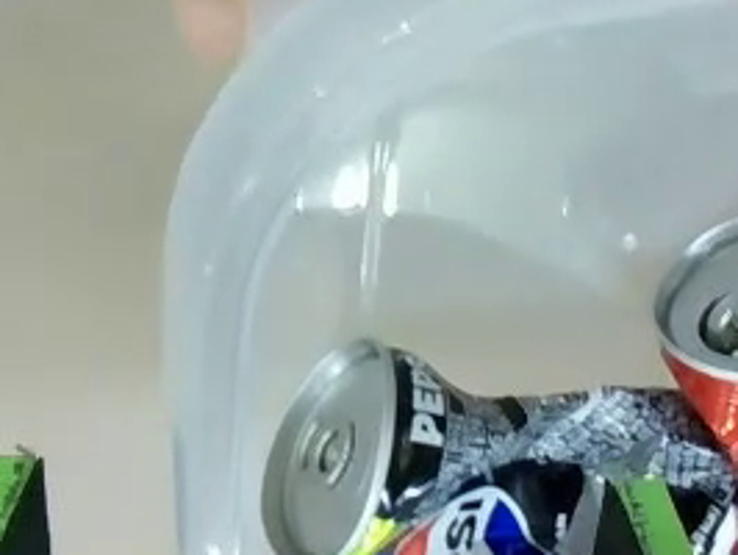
### in the picture how much farther away the surface at x=9, y=387 is than the surface at x=134, y=15
A. 2.5 cm
B. 11.6 cm
C. 5.4 cm
C

### How far is the surface at x=76, y=442 away from the surface at x=134, y=15?
A. 35.0 cm
B. 17.6 cm
C. 24.8 cm
D. 12.5 cm
B

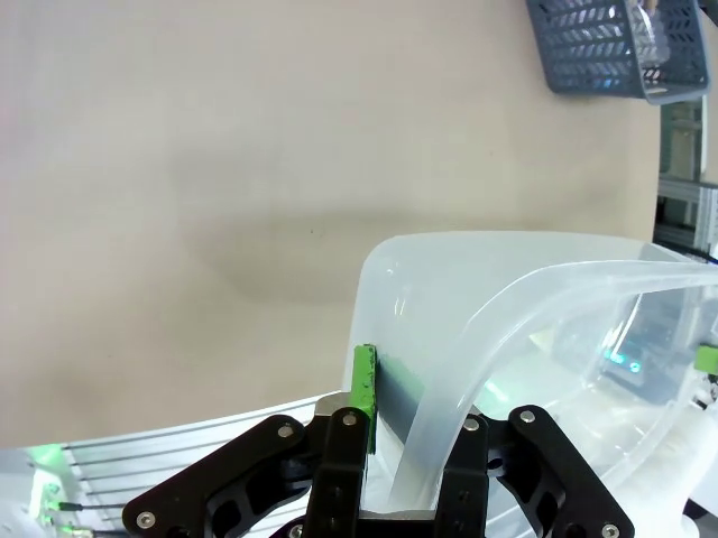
### How far is the surface at x=131, y=290 away from the blue basket at x=600, y=46?
A. 45.7 cm
B. 78.2 cm
C. 133.9 cm
A

